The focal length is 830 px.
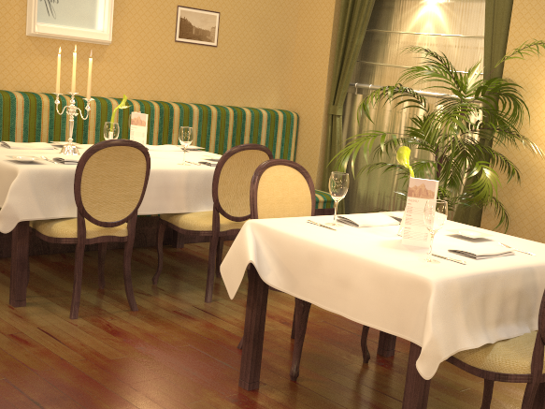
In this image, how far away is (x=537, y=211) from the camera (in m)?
5.97

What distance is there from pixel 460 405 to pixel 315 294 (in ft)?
3.24

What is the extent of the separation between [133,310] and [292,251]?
162 cm

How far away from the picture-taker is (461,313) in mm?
2891

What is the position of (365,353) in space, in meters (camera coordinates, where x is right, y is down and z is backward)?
(0.46, 0.74, -4.11)

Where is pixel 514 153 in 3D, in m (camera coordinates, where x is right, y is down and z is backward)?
(1.81, -0.39, -6.10)

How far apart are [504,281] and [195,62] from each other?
4.64 metres

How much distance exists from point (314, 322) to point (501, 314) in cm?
179

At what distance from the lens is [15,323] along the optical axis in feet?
14.0

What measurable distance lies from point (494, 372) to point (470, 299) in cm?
28

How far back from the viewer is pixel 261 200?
405 cm

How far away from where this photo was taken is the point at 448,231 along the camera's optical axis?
147 inches

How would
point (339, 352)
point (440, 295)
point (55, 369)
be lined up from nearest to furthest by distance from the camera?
point (440, 295) < point (55, 369) < point (339, 352)

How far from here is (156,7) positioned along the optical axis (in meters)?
6.85

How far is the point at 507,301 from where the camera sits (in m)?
3.09

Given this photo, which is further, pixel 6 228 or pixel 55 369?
pixel 6 228

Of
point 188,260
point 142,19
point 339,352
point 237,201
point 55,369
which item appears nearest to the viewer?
point 55,369

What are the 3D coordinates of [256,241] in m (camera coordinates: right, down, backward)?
(-0.06, 0.16, -3.44)

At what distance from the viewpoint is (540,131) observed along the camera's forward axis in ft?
19.5

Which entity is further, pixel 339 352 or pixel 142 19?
pixel 142 19

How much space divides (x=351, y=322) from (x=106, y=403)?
1.82 m

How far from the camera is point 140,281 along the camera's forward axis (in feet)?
17.3

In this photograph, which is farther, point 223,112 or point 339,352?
point 223,112
